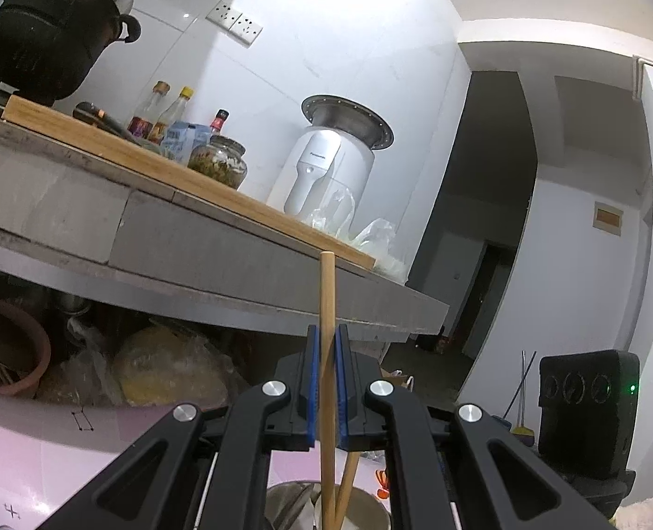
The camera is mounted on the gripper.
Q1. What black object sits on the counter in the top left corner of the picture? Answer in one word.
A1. Pot

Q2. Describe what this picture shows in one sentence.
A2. A black two-jawed gripper holds a thin wooden stick upright in front of a tiled counter with bottles, a jar and a white appliance on it, with a doorway to the right.

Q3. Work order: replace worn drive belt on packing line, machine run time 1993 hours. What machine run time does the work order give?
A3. The work order gives a machine run time of 1993 hours.

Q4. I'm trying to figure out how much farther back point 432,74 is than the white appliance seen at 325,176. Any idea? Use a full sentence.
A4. The camera's distance to point 432,74 is greater than its distance to the white appliance seen at 325,176 by 0.60 meters.

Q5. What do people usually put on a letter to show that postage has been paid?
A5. A postage stamp

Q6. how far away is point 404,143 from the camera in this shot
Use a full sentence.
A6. The depth at point 404,143 is 1.23 meters.

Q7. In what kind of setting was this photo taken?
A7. It was taken indoors, in what looks like a home kitchen with an opening to other rooms.

